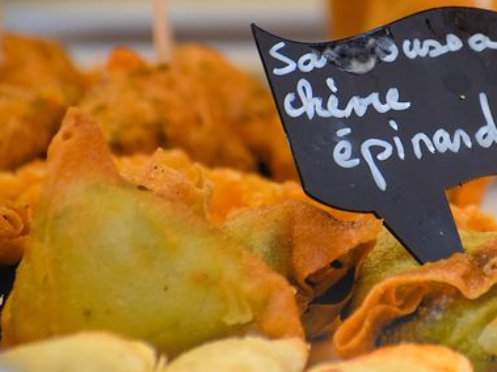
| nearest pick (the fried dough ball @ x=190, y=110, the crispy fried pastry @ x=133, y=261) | the crispy fried pastry |
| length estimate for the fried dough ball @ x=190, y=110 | 69 millimeters |
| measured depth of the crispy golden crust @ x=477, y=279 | 426 millimeters |
